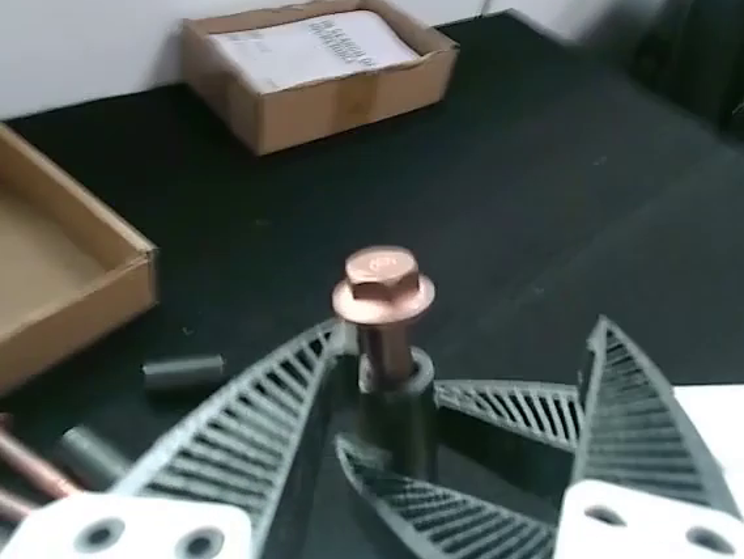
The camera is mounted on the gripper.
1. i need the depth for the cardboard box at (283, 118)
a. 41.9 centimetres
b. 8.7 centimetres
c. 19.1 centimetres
a.
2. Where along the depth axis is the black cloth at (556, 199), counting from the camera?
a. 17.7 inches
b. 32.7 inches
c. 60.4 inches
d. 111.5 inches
a.
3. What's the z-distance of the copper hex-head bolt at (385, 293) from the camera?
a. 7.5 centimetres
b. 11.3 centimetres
b.
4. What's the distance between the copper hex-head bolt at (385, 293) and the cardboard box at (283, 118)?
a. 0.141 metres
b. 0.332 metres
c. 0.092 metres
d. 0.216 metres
b.
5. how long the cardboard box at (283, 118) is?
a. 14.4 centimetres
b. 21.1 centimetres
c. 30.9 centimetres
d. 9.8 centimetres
b.
